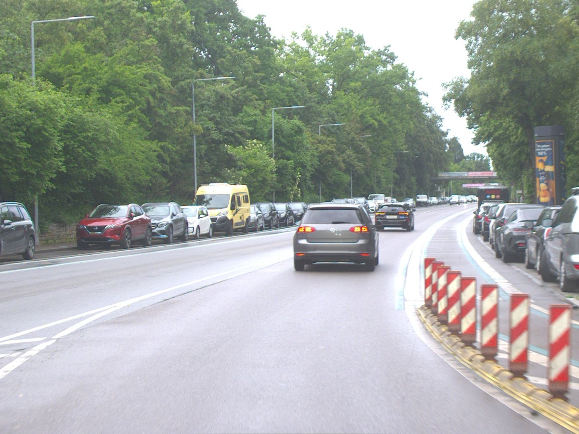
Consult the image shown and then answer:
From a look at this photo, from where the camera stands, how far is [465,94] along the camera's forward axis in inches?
2544

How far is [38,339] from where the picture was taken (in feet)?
43.6

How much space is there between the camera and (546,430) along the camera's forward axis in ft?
26.3

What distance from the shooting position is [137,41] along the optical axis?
65698 mm

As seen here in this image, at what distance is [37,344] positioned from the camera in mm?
13000

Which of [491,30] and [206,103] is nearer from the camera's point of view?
[491,30]

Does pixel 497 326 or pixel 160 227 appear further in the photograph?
pixel 160 227

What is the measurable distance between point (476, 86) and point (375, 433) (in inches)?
2285

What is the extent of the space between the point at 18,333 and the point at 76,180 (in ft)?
112

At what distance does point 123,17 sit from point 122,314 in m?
50.9

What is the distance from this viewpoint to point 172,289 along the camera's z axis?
2077 centimetres

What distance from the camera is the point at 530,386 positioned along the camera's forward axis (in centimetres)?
913

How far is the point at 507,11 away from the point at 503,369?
193 feet

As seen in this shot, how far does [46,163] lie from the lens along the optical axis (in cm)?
4013

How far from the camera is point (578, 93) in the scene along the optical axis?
67.2m

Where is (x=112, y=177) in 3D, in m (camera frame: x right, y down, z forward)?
(-7.66, -1.70, 53.45)

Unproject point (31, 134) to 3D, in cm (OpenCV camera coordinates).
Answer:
(-824, -262, 3963)

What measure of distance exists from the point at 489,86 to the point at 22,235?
3501 cm

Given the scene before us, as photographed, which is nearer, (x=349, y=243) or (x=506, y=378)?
(x=506, y=378)

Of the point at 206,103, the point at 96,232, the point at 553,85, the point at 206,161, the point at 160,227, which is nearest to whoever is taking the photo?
the point at 96,232

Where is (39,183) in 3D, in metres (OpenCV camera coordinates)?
(-8.28, -1.11, 41.05)

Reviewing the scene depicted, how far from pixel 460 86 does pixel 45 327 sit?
52.4 metres

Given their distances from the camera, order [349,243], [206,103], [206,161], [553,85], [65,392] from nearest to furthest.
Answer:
[65,392], [349,243], [553,85], [206,161], [206,103]
